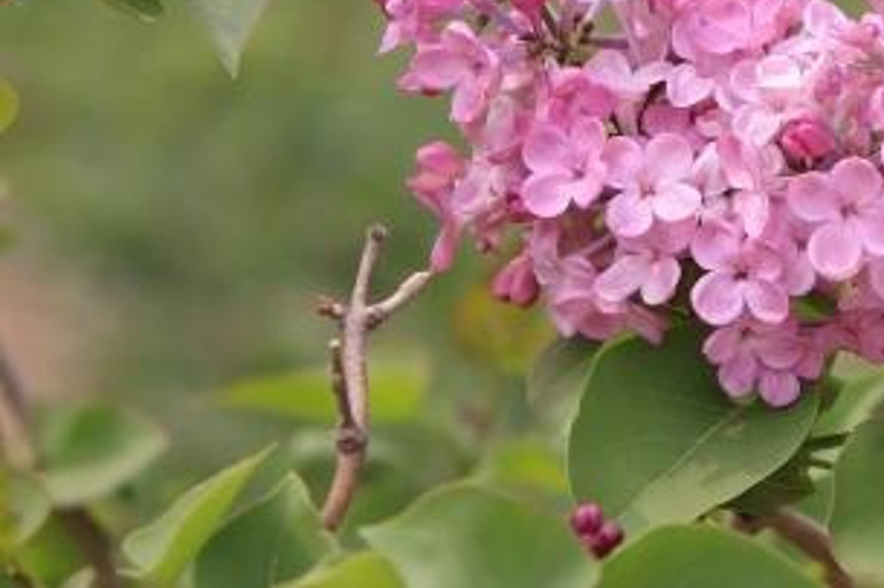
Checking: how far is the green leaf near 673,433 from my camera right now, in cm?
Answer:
40.4 centimetres
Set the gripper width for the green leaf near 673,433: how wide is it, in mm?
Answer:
36 millimetres
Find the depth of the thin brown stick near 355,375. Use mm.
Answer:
441 millimetres
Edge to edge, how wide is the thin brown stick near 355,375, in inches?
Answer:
0.2 inches
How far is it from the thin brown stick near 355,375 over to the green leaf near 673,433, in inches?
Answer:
2.5 inches
